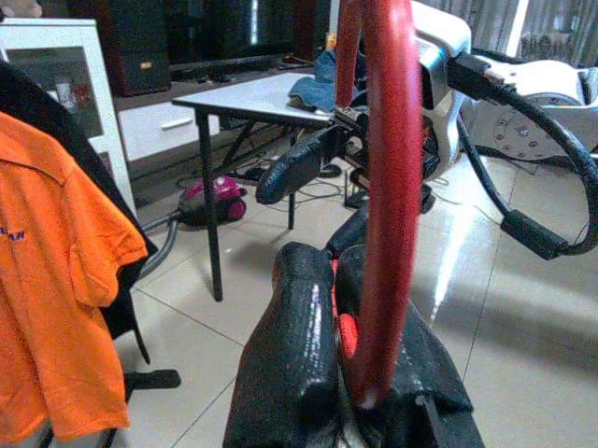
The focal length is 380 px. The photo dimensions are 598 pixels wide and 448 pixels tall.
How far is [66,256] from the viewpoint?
60.0 centimetres

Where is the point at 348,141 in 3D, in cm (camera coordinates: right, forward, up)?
(2.9, 22.6, 5.1)

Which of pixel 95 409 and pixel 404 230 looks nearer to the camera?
pixel 404 230

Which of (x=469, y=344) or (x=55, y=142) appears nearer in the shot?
(x=55, y=142)

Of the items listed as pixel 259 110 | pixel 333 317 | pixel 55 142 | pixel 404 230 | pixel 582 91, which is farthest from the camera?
pixel 259 110

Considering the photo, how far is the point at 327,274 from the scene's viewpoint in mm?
83

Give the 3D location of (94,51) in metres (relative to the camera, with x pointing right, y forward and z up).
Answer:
(-0.644, 1.177, 0.551)

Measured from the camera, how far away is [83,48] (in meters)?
1.147

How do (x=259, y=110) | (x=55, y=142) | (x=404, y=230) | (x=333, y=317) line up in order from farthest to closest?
(x=259, y=110) > (x=55, y=142) > (x=333, y=317) > (x=404, y=230)

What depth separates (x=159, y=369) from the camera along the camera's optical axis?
987 millimetres

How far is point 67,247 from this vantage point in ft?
1.957

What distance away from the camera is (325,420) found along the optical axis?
59 mm

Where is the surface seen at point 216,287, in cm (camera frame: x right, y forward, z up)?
(-26.3, 118.8, -19.3)

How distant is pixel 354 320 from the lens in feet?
0.239

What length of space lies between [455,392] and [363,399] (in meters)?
0.015

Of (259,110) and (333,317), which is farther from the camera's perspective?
(259,110)

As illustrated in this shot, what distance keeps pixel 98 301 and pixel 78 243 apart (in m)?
0.099

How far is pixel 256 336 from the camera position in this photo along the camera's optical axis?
0.069m

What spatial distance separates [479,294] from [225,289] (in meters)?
0.883

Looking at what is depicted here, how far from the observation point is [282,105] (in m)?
0.939

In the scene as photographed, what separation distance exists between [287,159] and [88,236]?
19.90 inches

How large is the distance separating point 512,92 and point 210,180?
95.8 cm

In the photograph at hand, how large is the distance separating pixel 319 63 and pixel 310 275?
93.2 centimetres
